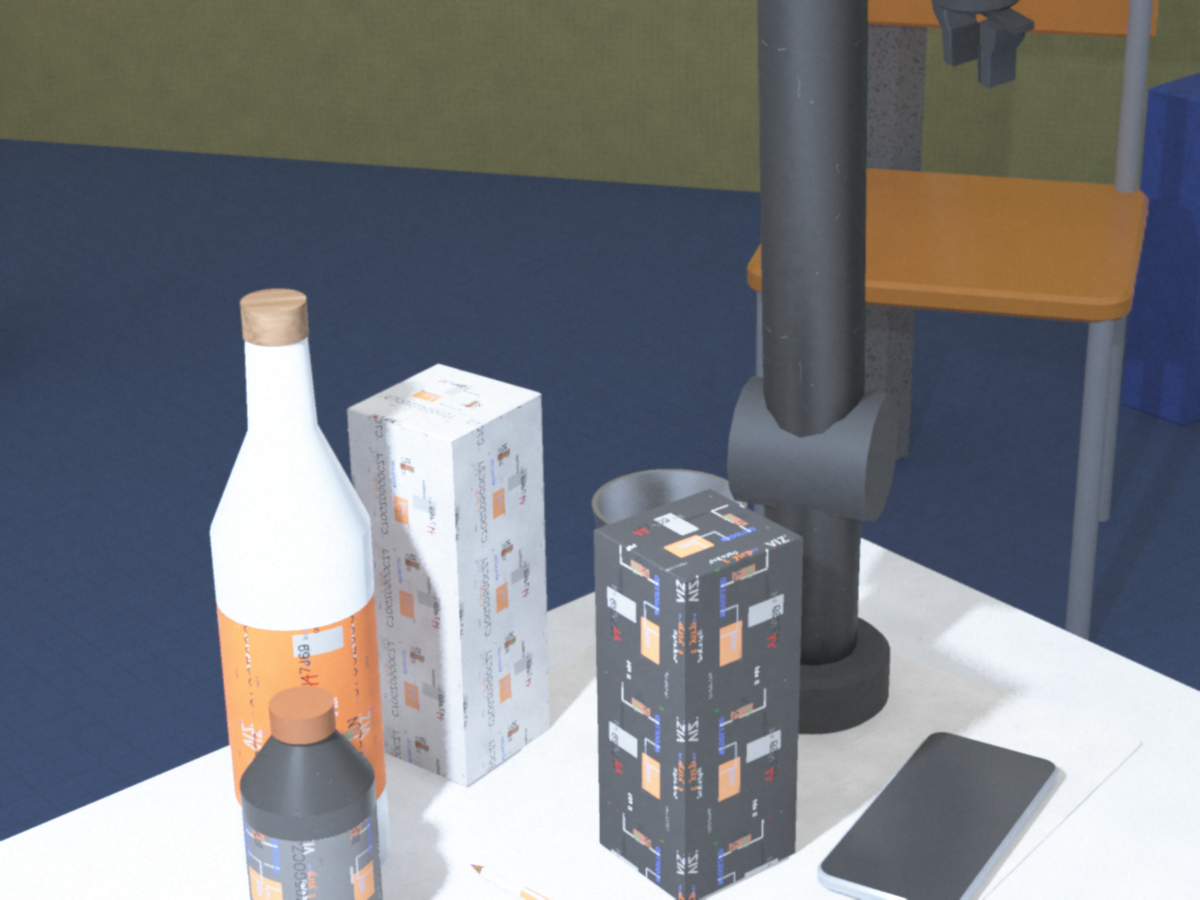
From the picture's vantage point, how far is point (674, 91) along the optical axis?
438.7 centimetres

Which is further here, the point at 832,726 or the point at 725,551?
the point at 832,726

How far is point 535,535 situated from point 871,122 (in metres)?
1.981

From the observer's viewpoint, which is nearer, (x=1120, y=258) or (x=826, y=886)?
(x=826, y=886)

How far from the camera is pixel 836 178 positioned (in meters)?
1.169

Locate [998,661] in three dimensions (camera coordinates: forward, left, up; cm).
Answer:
(137.3, -23.2, -12.3)

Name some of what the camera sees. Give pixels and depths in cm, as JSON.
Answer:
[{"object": "phone", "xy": [939, 822], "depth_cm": 120.5}, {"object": "box", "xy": [456, 567], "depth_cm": 120.1}]

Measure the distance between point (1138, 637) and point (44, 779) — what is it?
129.9 centimetres

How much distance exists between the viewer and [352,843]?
1084 millimetres

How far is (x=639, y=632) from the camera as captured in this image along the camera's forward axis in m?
1.122

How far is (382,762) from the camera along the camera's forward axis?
1.178 meters

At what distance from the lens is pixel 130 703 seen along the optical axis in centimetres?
275.2

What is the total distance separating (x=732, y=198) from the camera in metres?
4.392

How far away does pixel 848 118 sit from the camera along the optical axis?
1157 millimetres

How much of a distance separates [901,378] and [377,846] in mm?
2248

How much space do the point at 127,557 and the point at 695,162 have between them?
1703 millimetres

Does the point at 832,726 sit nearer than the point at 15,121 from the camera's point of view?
Yes

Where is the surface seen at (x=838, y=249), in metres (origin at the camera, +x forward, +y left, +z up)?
(1.188, -0.120, 0.101)
